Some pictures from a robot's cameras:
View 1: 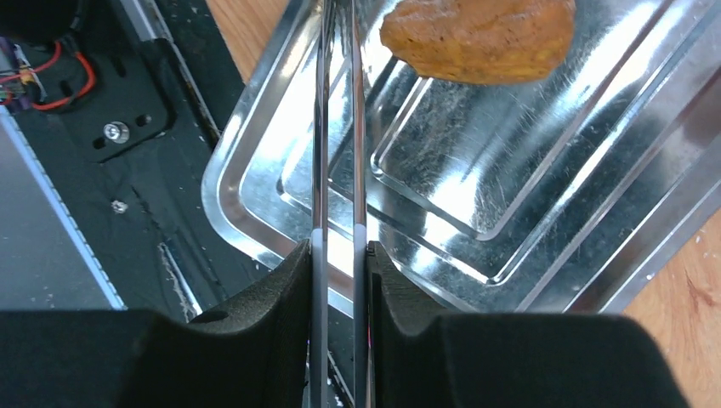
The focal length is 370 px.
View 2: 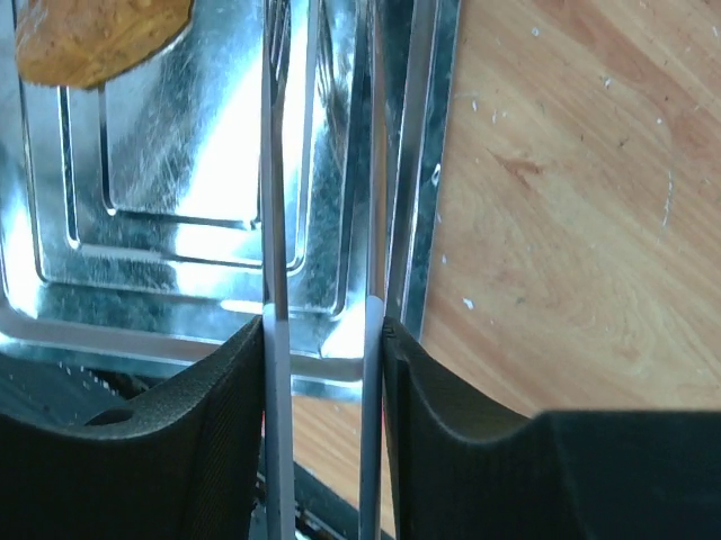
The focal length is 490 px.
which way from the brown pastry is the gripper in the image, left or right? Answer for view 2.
right
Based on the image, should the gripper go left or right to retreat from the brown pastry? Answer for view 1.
left
